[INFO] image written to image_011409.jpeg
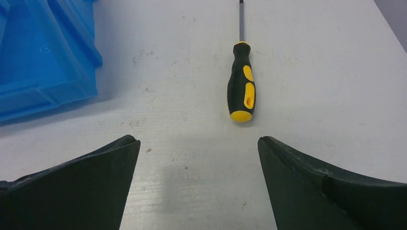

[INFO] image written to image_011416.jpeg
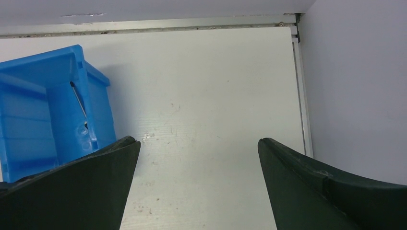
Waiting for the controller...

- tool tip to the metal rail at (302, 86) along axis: 26.8 centimeters
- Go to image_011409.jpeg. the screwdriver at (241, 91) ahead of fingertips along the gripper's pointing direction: 6.9 centimeters
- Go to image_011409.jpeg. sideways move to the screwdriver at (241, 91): right: 4.3 centimeters
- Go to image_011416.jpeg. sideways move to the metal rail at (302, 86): right: 23.0 centimeters
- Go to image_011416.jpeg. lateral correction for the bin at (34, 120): left: 31.6 centimeters
